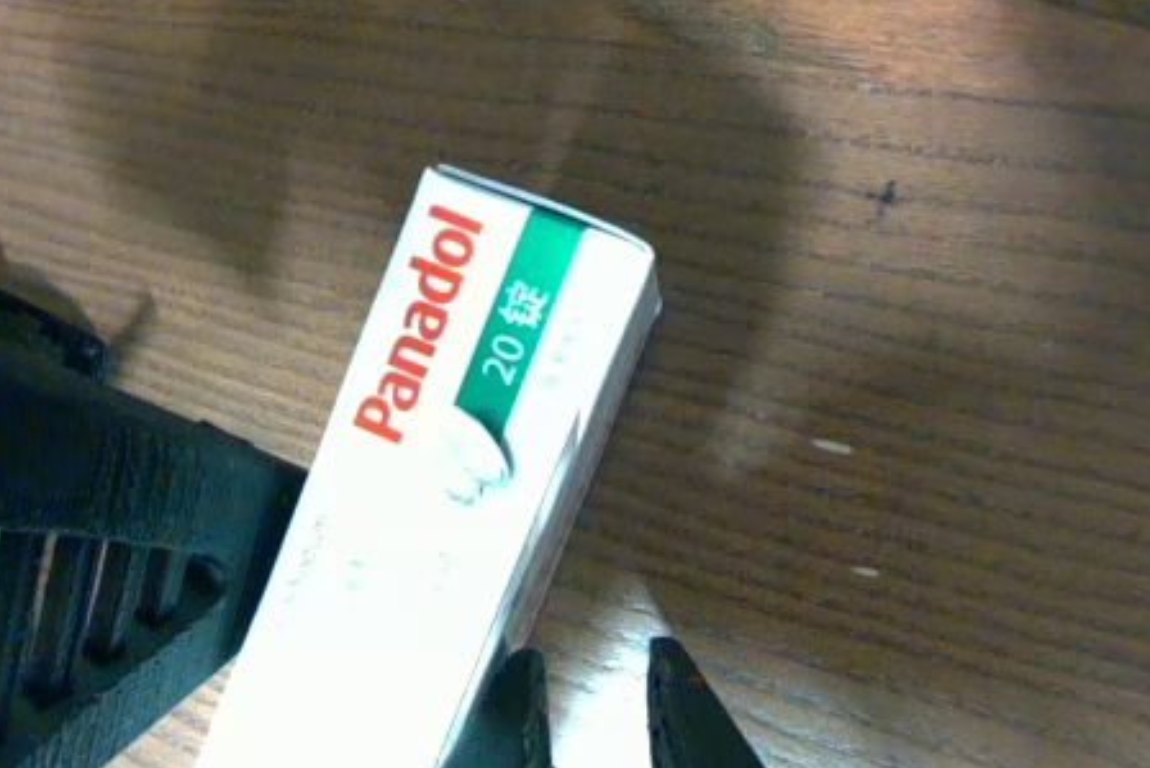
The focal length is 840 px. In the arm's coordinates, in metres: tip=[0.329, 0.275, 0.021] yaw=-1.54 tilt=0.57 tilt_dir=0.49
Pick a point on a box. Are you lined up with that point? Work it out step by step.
Box: at (517, 304)
Going straight down, the gripper lands at: (631, 663)
Gap right in the image ≈ 0.001 m
Gap up in the image ≈ 0.043 m
Image right, in the arm's axes = (cos(yaw), sin(yaw)) = (cos(-1.54), sin(-1.54)) = (0.031, -1.000)
Image up, in the arm's axes = (-sin(yaw), cos(yaw)) = (1.000, 0.031)
Move = gap right · image right + gap up · image up = 0.001 · (0.031, -1.000) + 0.043 · (1.000, 0.031) = (0.043, 0.000) m
Target = tip + move = (0.329, 0.275) + (0.043, 0.000) = (0.372, 0.275) m
Distance to move = √(0.043² + 0.000²) = 0.043 m
Lined up (within 0.02 m)? 0.043 ≥ 0.02, so no
